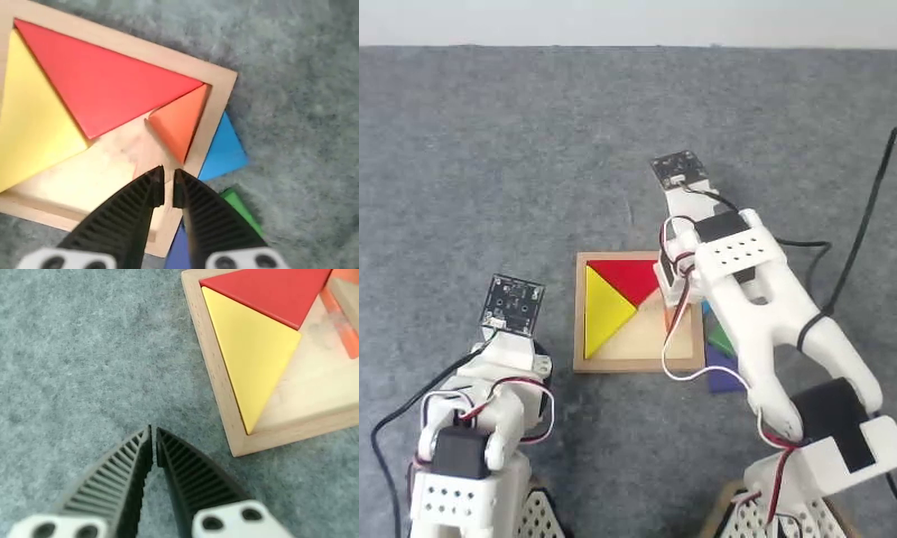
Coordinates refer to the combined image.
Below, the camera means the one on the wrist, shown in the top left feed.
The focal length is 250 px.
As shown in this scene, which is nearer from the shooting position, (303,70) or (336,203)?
(303,70)

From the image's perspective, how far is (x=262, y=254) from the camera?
75 millimetres

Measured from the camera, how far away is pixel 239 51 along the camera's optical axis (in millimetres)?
134

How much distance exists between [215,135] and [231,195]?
39 millimetres

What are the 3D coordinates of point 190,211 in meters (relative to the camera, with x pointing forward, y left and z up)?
(0.097, -0.005, -0.031)

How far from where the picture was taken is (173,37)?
13.3 cm

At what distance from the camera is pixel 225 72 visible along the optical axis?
129mm

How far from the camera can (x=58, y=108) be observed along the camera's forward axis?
13.5 cm

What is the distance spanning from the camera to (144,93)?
13.2cm

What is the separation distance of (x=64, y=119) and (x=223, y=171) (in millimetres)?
92

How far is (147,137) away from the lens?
5.48 inches

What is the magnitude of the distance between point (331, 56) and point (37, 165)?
17.0 cm

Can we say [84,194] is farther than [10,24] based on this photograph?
Yes

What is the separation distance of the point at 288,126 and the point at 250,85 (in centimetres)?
3.3

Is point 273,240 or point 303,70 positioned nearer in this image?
point 303,70

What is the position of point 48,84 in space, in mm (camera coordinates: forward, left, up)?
(132, 66, 24)

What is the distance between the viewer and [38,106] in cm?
13.6
